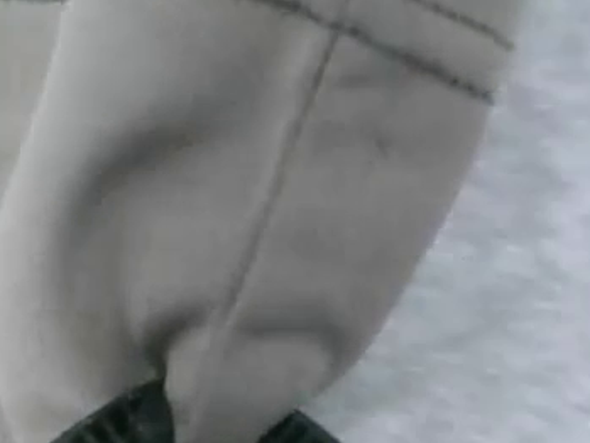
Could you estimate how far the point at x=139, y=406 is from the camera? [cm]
around 11.9 cm
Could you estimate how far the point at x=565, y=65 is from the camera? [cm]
around 16.0 cm
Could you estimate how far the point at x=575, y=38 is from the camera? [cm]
around 15.9 cm
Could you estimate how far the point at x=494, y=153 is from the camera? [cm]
around 16.3 cm
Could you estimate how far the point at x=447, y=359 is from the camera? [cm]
around 17.0 cm
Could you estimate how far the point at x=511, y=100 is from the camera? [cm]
around 16.1 cm
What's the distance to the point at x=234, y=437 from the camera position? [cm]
around 11.8 cm
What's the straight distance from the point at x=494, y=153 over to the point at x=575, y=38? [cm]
around 2.7 cm
